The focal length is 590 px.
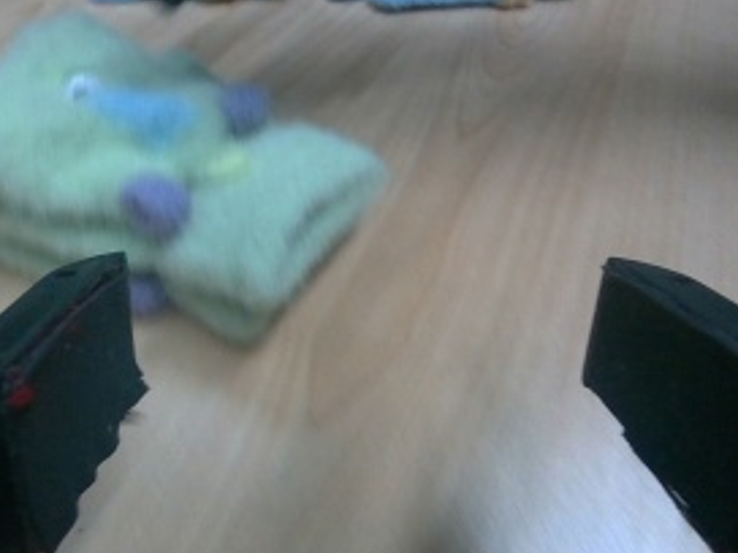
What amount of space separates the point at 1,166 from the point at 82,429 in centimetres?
8.7

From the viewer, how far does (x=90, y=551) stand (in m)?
0.115

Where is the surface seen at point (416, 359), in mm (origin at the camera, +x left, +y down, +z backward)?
(-12, 21, -155)

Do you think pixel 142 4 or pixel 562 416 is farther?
pixel 142 4

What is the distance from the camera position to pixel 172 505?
4.84 inches

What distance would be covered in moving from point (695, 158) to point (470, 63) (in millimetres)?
96

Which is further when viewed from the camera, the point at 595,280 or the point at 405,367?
the point at 595,280

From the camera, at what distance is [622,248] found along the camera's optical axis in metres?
0.189

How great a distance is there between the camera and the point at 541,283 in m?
0.177

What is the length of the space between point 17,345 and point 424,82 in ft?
0.698

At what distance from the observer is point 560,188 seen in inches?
8.14

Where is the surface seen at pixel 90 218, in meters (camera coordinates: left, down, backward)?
(0.068, -0.014, -0.138)

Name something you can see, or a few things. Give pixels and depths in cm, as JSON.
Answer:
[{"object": "green sock", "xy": [139, 199], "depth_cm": 13.4}]

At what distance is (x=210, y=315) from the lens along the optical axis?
14.6 cm

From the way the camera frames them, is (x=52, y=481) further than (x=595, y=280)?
No

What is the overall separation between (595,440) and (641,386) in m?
0.063

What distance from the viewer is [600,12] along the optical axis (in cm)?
30.7

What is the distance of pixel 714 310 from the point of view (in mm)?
81
